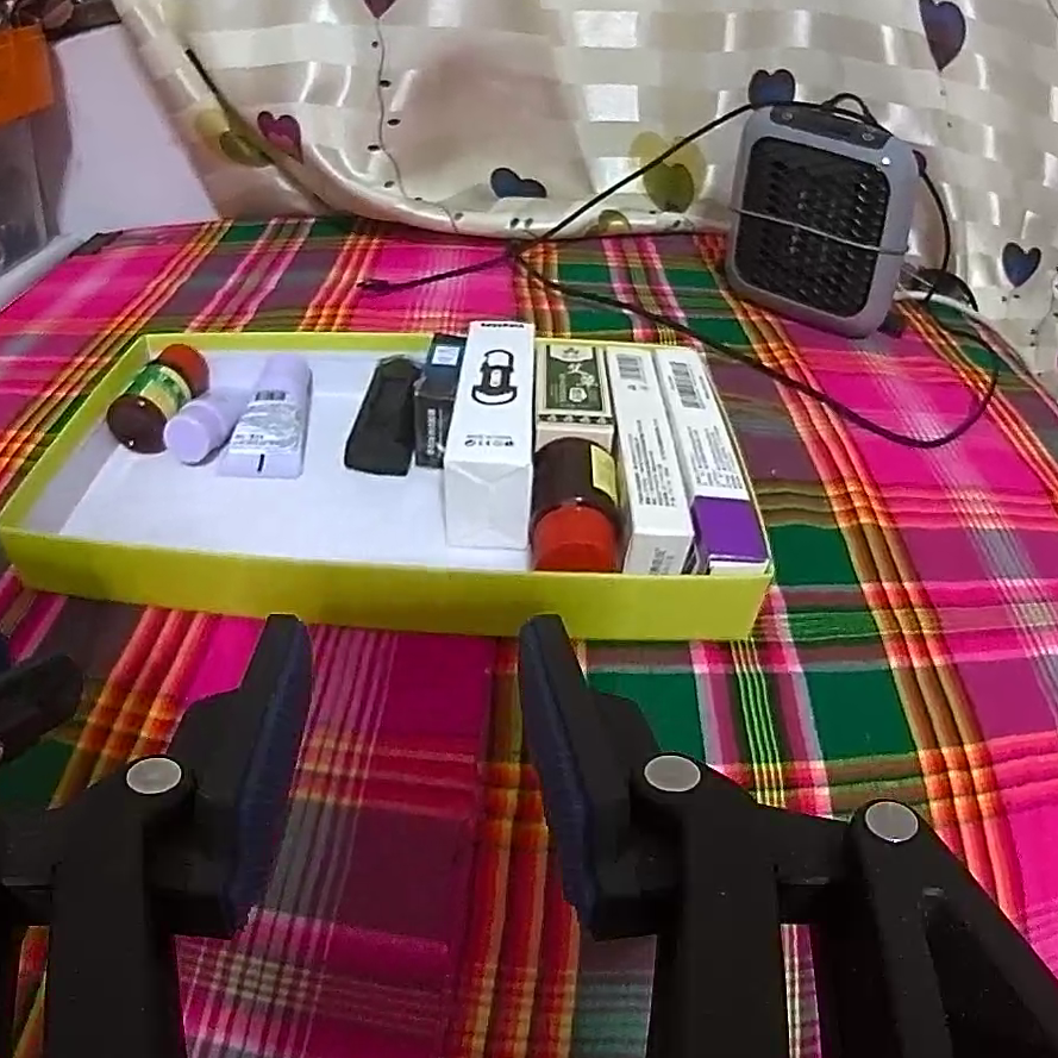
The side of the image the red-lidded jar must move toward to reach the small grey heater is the right.
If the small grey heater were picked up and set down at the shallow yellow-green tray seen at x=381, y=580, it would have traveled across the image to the left.
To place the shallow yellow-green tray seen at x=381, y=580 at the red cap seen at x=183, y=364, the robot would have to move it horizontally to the left in the image.
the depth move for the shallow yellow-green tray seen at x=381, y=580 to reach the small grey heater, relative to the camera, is farther
